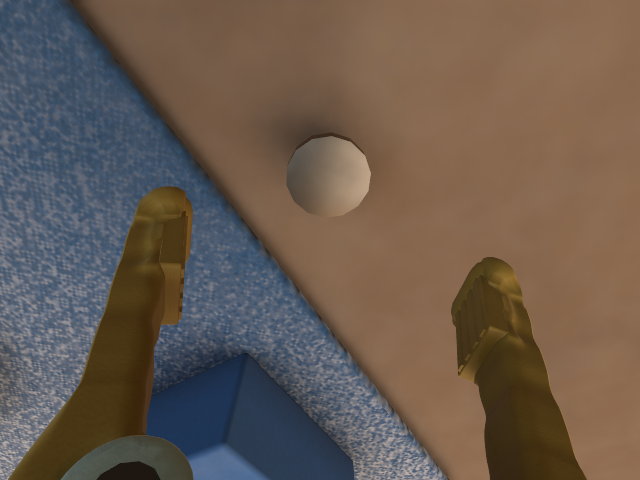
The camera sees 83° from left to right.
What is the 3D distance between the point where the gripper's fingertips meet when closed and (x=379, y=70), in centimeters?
12.7

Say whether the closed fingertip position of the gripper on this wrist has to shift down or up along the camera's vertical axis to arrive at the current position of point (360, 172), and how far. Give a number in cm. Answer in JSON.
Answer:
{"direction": "up", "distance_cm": 4.0}

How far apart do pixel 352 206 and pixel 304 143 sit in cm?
4.1

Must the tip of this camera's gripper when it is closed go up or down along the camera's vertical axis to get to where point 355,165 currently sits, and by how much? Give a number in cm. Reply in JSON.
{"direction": "up", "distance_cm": 4.3}

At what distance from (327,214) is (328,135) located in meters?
0.042

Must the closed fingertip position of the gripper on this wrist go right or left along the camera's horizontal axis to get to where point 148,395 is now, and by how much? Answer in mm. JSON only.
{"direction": "left", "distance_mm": 39}

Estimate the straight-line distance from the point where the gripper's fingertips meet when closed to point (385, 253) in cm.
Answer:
13.6

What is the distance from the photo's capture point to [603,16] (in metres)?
0.191

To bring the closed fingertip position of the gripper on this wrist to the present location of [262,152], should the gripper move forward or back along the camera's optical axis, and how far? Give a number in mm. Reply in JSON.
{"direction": "forward", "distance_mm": 94}

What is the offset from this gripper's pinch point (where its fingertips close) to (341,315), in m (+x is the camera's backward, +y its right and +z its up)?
(-0.158, 0.013, -0.055)

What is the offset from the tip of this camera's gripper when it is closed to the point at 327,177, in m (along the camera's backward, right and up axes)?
(-0.047, 0.000, 0.037)

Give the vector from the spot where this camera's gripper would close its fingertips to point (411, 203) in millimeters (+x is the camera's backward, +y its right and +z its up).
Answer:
(-109, 58, 30)

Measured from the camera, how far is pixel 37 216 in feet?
0.780

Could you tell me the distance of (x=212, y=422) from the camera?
9.71 inches

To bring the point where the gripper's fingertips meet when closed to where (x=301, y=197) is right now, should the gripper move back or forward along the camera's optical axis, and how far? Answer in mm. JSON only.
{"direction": "forward", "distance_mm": 55}

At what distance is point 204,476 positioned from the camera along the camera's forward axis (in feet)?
0.790

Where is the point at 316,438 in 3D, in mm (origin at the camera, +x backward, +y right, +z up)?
(-323, -3, -177)

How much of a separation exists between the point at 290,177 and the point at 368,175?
0.040 meters

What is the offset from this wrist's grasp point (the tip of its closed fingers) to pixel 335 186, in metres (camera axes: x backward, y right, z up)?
(-0.050, 0.004, 0.033)

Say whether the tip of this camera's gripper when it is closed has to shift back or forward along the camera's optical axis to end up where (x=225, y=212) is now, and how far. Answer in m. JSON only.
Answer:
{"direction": "forward", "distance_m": 0.100}
